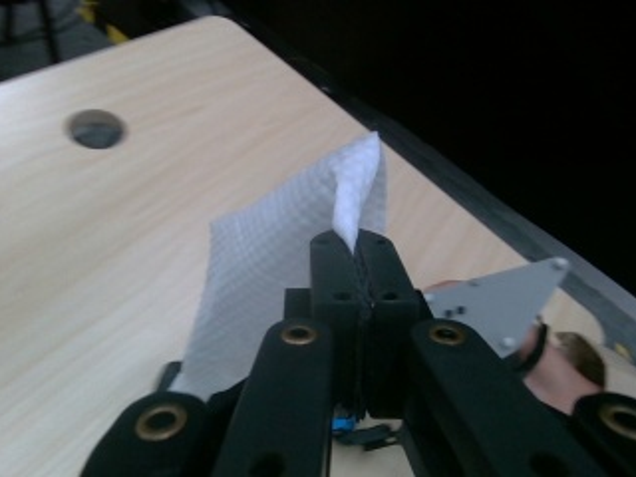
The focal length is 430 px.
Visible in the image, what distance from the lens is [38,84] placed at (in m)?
0.39

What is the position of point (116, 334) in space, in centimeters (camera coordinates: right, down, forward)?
(-14.3, 6.8, 30.0)

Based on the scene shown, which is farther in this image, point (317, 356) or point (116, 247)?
point (116, 247)

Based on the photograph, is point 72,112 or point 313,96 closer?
point 72,112

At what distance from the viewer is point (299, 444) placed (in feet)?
0.16

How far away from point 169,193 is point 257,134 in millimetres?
125

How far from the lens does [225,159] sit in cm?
42.1

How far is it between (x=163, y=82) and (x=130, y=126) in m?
0.07

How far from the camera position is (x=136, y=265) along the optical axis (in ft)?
1.09

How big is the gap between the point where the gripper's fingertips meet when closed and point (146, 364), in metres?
0.24

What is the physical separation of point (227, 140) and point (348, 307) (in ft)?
1.27

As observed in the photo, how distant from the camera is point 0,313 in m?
0.28

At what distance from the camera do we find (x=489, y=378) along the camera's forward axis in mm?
60

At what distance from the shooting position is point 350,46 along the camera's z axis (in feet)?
3.40

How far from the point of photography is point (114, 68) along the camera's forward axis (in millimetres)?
431

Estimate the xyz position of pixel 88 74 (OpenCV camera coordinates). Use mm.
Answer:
(-225, -161, 414)

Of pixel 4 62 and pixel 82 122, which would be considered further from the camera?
pixel 4 62

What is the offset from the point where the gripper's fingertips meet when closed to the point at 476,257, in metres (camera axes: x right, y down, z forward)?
(0.166, 0.013, 0.362)

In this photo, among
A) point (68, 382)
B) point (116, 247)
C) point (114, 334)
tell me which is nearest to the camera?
point (68, 382)

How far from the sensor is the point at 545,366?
0.821 ft

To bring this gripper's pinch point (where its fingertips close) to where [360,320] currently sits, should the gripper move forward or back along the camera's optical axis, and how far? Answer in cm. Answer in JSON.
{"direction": "back", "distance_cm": 3.3}

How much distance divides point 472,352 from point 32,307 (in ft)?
1.03

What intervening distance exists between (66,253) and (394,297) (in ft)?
1.02

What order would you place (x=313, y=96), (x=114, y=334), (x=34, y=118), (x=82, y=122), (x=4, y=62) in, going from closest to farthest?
(x=114, y=334) < (x=34, y=118) < (x=82, y=122) < (x=313, y=96) < (x=4, y=62)

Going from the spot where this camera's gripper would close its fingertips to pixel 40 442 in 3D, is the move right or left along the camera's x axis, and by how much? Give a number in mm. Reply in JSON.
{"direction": "left", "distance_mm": 173}

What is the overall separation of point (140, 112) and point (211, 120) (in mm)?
69

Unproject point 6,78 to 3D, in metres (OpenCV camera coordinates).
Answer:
(-0.852, -0.438, 1.149)
